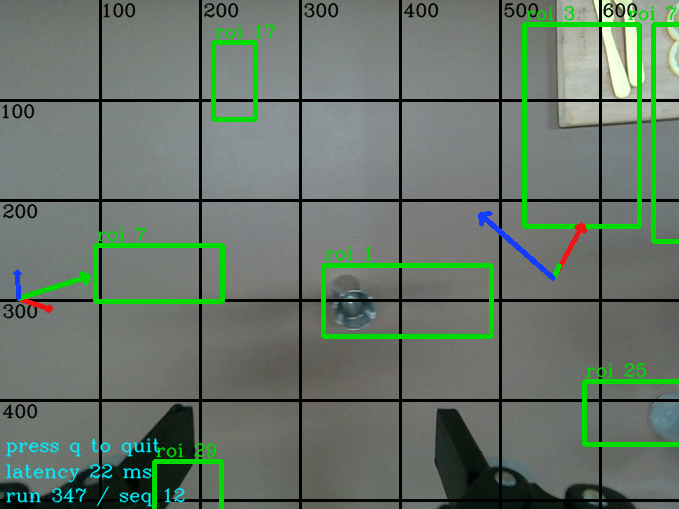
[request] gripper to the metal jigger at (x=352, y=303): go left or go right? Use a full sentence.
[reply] The metal jigger at (x=352, y=303) lies to the gripper's right.
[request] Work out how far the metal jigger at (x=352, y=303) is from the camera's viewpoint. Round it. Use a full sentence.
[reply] From where the picture was taken, the metal jigger at (x=352, y=303) is about 52 cm away.
